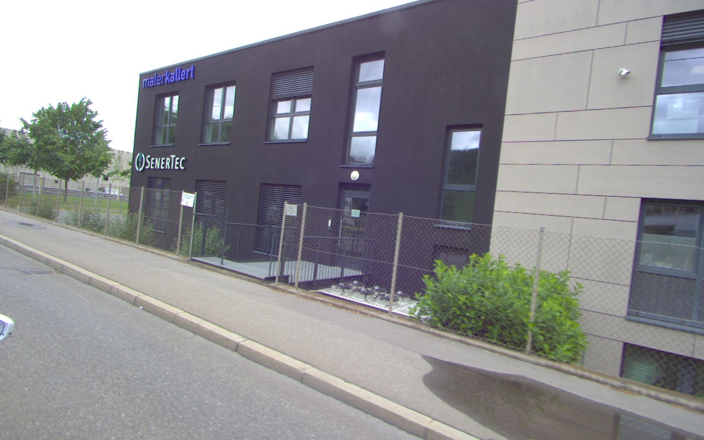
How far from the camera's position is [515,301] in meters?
5.19

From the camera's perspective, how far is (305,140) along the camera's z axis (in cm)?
1210

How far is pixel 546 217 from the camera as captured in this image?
26.1ft

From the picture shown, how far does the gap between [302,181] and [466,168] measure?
5.33m

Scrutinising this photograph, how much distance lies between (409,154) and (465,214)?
3025mm

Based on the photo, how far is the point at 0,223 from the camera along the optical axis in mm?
12117

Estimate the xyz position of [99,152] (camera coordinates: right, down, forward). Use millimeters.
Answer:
(-20807, -6078, 29616)

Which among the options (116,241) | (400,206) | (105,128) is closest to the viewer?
(400,206)

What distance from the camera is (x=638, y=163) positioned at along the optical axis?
7091 mm

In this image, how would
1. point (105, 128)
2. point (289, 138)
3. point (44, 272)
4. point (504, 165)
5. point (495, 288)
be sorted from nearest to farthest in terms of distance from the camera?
point (495, 288)
point (44, 272)
point (504, 165)
point (289, 138)
point (105, 128)

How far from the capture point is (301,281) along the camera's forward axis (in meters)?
8.14

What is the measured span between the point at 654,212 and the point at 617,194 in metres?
0.75

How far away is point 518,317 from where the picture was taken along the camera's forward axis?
16.1ft

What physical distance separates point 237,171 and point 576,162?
1101cm

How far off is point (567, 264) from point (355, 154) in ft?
22.8

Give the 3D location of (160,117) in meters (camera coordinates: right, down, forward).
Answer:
(-9.40, -5.27, 17.59)

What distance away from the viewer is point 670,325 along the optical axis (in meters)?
6.79

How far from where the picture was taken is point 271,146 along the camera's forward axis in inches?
505

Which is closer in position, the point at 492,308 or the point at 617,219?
the point at 492,308

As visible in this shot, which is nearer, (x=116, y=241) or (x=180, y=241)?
(x=180, y=241)

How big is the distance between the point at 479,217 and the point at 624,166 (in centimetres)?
295

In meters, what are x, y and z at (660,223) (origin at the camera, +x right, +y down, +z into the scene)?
(6.00, -0.13, 7.08)

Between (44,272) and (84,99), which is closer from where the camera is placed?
(44,272)
